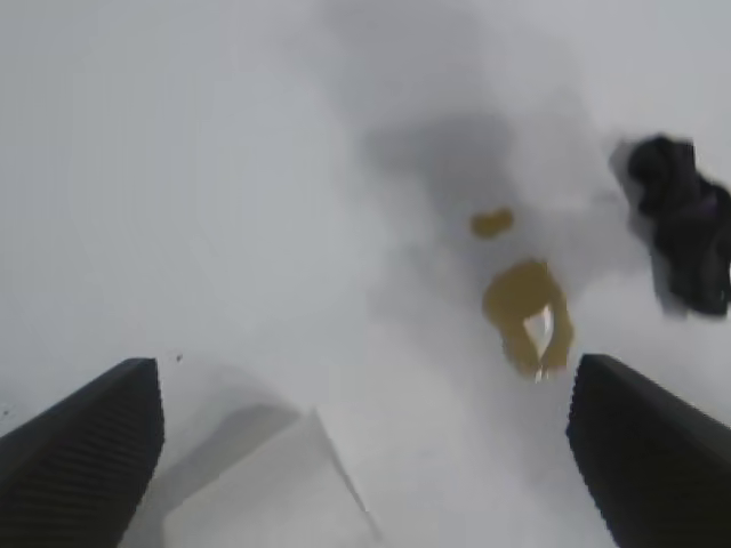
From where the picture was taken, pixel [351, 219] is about 12.9 inches away.
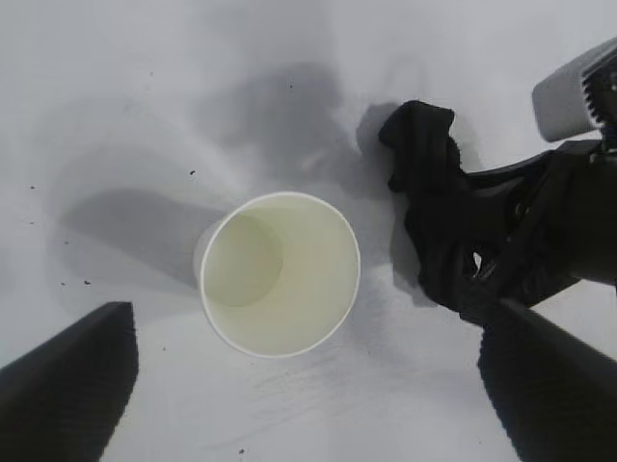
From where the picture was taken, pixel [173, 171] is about 10.4 inches away.
